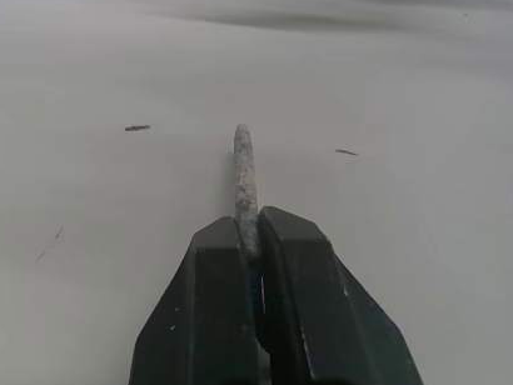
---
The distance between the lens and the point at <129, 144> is 139 millimeters.
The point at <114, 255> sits 109 millimeters from the camera.
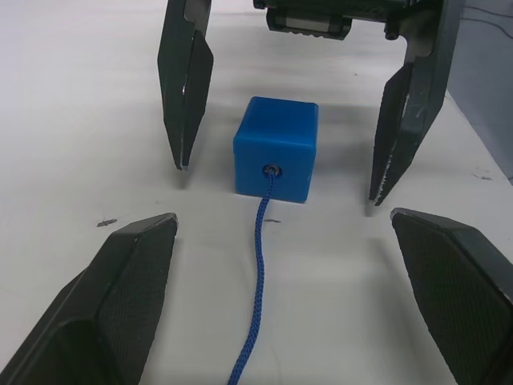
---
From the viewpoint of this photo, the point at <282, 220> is 119 millimeters away.
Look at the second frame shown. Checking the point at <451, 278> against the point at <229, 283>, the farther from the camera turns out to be the point at <229, 283>.
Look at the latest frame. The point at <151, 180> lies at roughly 133 millimeters from the camera.
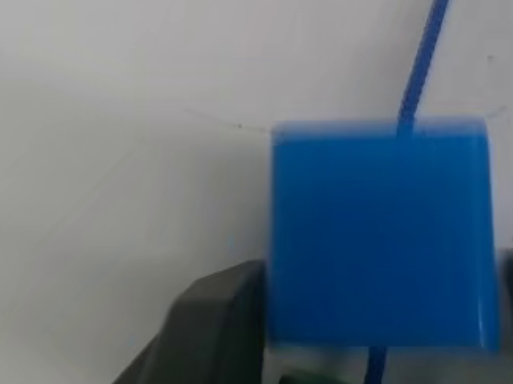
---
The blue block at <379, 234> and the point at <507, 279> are 26 millimeters apart.
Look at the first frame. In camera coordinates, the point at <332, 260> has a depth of 77 millimeters.
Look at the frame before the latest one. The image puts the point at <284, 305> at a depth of 97 millimeters.
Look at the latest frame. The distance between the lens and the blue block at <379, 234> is 84 millimeters.
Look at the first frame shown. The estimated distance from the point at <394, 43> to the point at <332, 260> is 152 millimeters.
